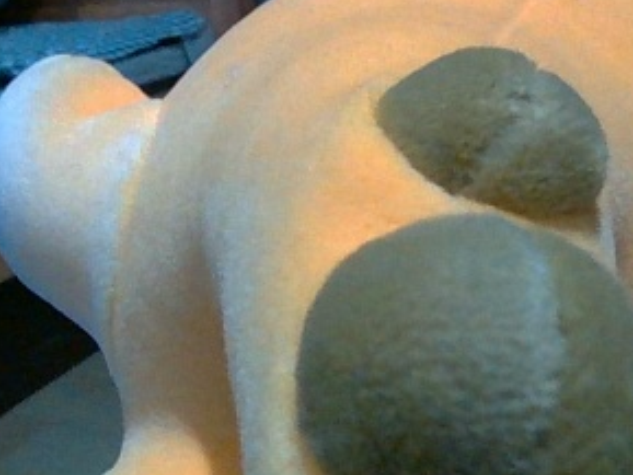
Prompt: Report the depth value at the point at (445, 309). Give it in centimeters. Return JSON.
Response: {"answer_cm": 6.1}

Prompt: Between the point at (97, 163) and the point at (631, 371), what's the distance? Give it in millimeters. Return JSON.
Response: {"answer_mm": 107}

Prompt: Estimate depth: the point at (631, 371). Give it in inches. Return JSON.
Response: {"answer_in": 2.5}

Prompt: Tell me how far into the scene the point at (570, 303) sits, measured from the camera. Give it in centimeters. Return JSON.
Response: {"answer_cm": 6.3}

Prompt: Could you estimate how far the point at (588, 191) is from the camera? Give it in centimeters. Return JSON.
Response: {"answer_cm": 7.2}

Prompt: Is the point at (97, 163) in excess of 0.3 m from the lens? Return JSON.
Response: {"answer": false}

